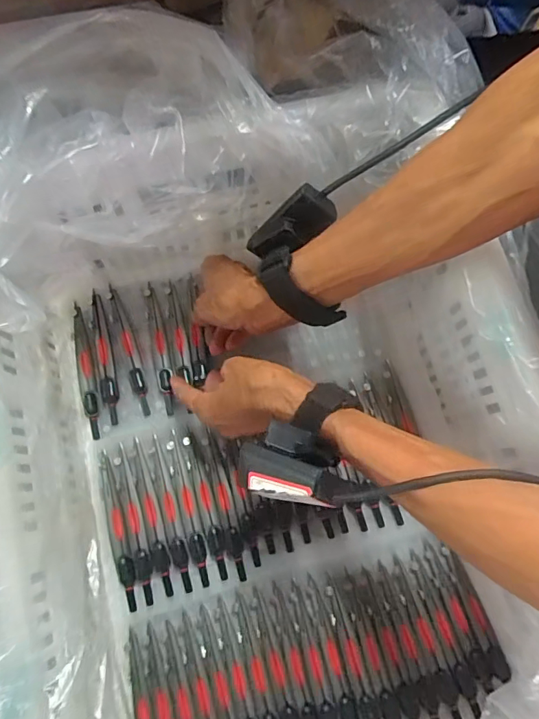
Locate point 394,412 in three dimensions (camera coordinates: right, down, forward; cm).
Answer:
(11.6, 4.9, 42.4)

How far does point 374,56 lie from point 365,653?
44.4cm

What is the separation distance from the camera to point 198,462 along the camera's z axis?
1.338ft

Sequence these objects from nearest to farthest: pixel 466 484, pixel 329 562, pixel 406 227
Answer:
pixel 466 484, pixel 406 227, pixel 329 562

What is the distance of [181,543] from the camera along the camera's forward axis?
1.261 ft

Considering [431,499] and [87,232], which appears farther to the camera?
[87,232]

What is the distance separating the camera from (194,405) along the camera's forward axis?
1.172 feet

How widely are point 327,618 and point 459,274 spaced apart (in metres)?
0.293

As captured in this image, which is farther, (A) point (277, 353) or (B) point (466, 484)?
(A) point (277, 353)

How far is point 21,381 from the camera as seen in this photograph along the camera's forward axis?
31.9cm

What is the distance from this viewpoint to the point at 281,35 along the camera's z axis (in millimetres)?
326

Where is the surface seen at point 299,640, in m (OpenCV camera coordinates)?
(0.025, 0.229, 0.372)

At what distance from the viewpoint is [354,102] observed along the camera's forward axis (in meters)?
0.308

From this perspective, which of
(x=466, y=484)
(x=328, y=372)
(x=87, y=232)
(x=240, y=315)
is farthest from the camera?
(x=328, y=372)

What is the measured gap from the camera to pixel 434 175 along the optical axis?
9.29 inches

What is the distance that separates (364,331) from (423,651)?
0.273 metres

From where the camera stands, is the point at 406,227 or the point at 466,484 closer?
the point at 466,484

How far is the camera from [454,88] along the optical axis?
29.8 cm

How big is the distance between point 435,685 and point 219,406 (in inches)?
11.07

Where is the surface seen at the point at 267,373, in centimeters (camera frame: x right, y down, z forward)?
(-0.2, 1.0, 31.5)

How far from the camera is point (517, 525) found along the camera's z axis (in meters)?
0.205

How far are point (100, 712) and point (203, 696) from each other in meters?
0.098

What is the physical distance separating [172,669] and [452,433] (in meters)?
0.294
